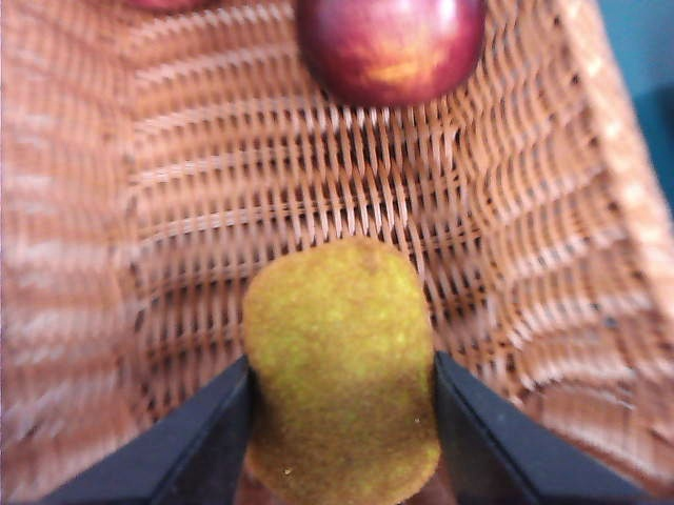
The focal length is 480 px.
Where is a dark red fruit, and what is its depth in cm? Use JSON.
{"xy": [391, 42], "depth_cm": 15.1}
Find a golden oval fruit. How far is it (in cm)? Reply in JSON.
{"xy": [342, 379], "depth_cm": 10.4}
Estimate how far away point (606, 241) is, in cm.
14.4
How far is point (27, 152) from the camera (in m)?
0.14
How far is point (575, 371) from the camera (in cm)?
15.6
